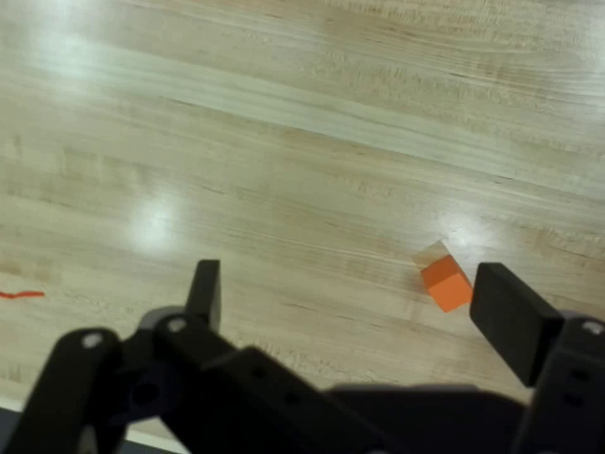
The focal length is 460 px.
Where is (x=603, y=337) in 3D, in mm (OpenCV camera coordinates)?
(72, 26, 117)

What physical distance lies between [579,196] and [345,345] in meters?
0.206

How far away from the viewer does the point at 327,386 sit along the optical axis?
42.0 cm

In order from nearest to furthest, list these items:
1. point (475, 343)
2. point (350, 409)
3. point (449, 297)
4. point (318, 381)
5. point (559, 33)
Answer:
point (350, 409) < point (559, 33) < point (449, 297) < point (475, 343) < point (318, 381)

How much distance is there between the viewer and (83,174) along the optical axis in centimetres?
34.3

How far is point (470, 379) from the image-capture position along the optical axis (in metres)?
0.407

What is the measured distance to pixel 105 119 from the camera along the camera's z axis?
0.324 metres

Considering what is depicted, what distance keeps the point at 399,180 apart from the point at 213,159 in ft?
0.439

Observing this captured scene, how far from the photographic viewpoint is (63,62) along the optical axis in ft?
1.011

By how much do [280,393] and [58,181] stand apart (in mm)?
328

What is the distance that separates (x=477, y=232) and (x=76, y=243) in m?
0.314

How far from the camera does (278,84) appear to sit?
31.0cm

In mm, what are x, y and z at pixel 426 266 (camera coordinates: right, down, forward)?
(94, 30, 363)

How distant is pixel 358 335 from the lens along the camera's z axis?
39.4 centimetres

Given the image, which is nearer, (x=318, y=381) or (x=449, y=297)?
(x=449, y=297)

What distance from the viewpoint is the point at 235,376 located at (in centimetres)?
8.7

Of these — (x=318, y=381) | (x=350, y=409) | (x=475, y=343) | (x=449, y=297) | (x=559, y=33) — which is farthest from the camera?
(x=318, y=381)

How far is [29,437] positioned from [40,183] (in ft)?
1.060

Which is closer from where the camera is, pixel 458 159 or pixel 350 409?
pixel 350 409

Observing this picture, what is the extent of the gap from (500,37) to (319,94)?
0.114m

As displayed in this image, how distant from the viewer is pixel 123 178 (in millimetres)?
343

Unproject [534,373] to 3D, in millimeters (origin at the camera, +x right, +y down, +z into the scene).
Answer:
(64, 41, 134)

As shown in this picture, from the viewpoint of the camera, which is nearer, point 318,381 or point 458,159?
point 458,159
